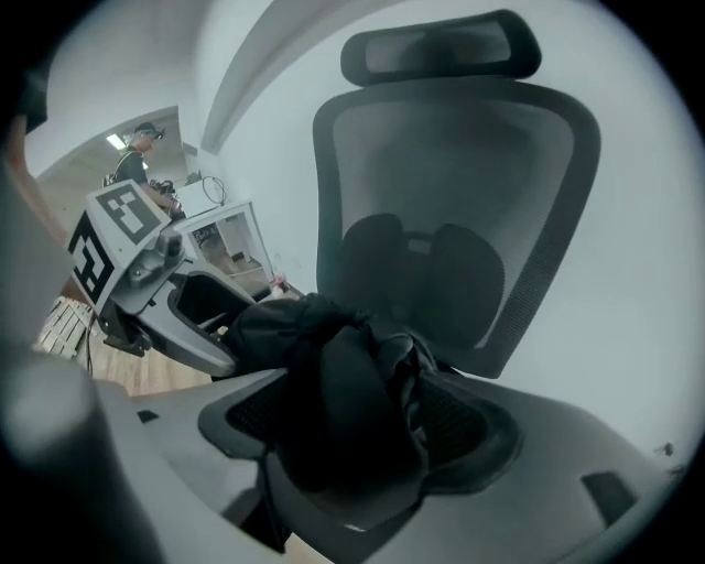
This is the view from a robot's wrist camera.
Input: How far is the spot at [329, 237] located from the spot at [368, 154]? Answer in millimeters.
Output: 195 millimeters
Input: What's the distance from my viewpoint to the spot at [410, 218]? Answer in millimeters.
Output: 269 millimeters
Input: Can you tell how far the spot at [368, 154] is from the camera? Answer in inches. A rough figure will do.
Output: 11 inches
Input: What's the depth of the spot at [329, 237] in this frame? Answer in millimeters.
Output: 377 millimeters
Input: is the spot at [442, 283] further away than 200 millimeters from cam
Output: yes
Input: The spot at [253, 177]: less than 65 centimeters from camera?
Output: no
